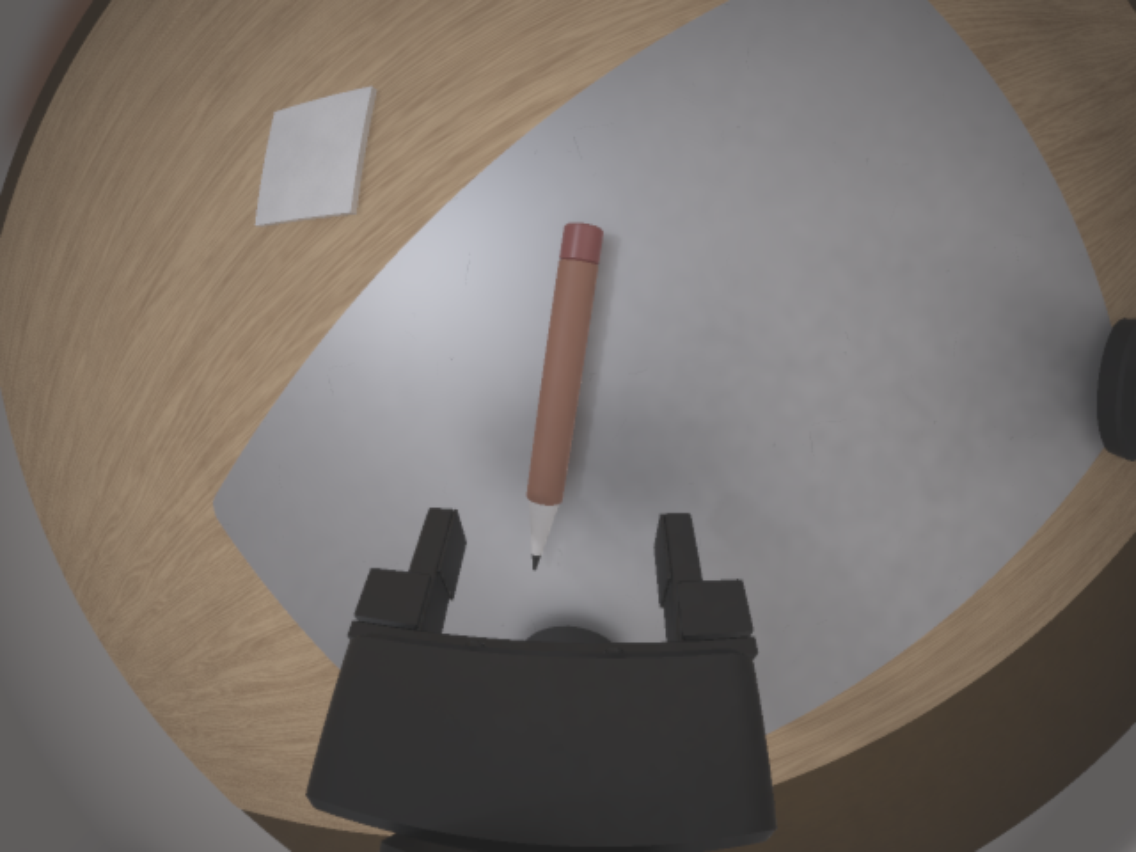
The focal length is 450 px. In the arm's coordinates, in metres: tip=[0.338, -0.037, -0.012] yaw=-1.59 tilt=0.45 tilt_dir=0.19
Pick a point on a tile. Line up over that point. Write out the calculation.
Tile: pixel (315, 158)
Where the gripper would land: (575, 484)
Offset right in the image ≈ -0.129 m
Offset up in the image ≈ 0.158 m
Image right, in the arm's axes = (cos(yaw), sin(yaw)) = (cos(-1.59), sin(-1.59)) = (-0.019, -1.000)
Image up, in the arm's axes = (-sin(yaw), cos(yaw)) = (1.000, -0.019)
Move = offset right * image right + offset up * image up = -0.129 * (-0.019, -1.000) + 0.158 * (1.000, -0.019) = (0.160, 0.126) m
Target = tip + move = (0.338, -0.037) + (0.160, 0.126) = (0.498, 0.089) m
Length of the move = sqrt(0.160^2 + 0.126^2) = 0.204 m
Lined up already (within 0.02 m)? 0.204 >= 0.02, so no
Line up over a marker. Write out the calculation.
Marker: pixel (561, 377)
Where the gripper would land: (575, 484)
Offset right in the image ≈ -0.003 m
Offset up in the image ≈ 0.048 m
Image right, in the arm's axes = (cos(yaw), sin(yaw)) = (cos(-1.59), sin(-1.59)) = (-0.019, -1.000)
Image up, in the arm's axes = (-sin(yaw), cos(yaw)) = (1.000, -0.019)
Move = offset right * image right + offset up * image up = -0.003 * (-0.019, -1.000) + 0.048 * (1.000, -0.019) = (0.048, 0.002) m
Target = tip + move = (0.338, -0.037) + (0.048, 0.002) = (0.386, -0.035) m
Length of the move = sqrt(0.048^2 + 0.002^2) = 0.048 m
Lined up already (within 0.02 m)? 0.048 >= 0.02, so no
